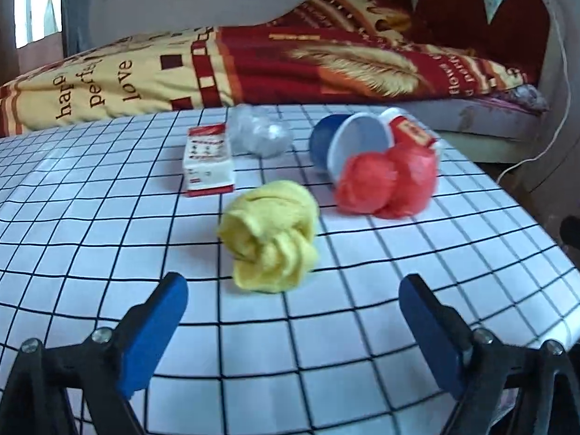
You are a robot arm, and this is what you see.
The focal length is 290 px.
required jaw opening for the yellow cloth wad at (268, 226) (meters):
0.061
Distance (the small carton at (209, 165), the yellow cloth wad at (268, 226)) (meters):
0.122
the blue cup at (339, 137) depth (from camera) (meters):
0.253
